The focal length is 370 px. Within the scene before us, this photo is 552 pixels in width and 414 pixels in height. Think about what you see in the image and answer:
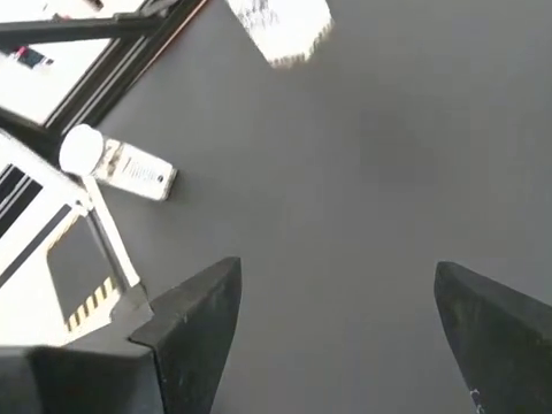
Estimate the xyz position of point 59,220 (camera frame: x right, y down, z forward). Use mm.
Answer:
(-1085, 67, 1958)

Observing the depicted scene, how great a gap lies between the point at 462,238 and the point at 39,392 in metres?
0.288

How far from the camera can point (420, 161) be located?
0.304 meters

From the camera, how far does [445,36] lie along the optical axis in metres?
0.320

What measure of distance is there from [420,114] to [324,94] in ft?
0.321

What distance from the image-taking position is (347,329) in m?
0.300

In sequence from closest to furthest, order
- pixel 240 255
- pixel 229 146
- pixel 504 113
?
pixel 504 113 → pixel 240 255 → pixel 229 146

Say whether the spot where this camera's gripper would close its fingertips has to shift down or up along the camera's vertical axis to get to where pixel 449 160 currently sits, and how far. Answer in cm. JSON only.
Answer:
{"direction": "up", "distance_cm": 5.7}

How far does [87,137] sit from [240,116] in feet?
0.493

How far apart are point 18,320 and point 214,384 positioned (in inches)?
89.29

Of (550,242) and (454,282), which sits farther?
(550,242)

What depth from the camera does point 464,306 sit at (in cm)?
8.7

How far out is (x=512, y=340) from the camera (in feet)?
0.230

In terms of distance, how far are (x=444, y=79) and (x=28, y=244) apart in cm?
226.9

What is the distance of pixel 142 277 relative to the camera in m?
0.427

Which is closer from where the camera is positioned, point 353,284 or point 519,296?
point 519,296

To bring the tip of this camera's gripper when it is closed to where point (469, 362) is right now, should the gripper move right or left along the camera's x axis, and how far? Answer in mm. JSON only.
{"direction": "right", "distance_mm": 27}

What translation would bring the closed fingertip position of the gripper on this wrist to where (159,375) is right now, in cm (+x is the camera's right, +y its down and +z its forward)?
(-3.7, 0.7, -4.9)

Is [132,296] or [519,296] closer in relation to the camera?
[519,296]

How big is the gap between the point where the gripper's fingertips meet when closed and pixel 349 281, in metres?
0.210

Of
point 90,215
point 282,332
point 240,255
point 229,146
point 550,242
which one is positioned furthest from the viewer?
point 90,215

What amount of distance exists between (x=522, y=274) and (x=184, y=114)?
15.20 inches

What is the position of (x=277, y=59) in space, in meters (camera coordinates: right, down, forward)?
(0.002, -0.100, 0.254)

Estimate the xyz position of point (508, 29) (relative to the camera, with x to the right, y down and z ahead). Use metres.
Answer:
(0.194, -0.148, 0.294)

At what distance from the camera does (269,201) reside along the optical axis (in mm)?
368

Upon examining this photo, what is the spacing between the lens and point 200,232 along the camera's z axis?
40.2 centimetres

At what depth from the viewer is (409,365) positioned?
10.67 inches
